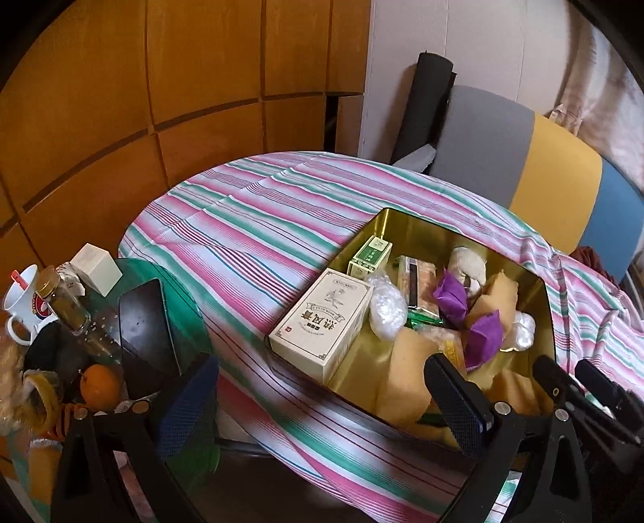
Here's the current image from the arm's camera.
Is pixel <415, 334> less than 10 cm from the camera? (yes/no) Answer: No
Depth reading at pixel <210, 315>, in cm? Number only. Answer: 26.3
Which is nearer in depth, pixel <351, 349> or pixel <288, 292>? Answer: pixel <351, 349>
From the camera's viewpoint, is pixel <380, 322> closer in than pixel <360, 152>? (yes/no) Answer: Yes
How far into the scene is pixel <244, 329>, counting from the camera, in cm? Number only. Answer: 25.1
How far apart, point to point, are pixel <415, 334> and pixel <210, 315>, in cm? Number only. Answer: 21.6
What distance is there between pixel <351, 349> and pixel <380, 322>, in cm? Number only. Answer: 4.4
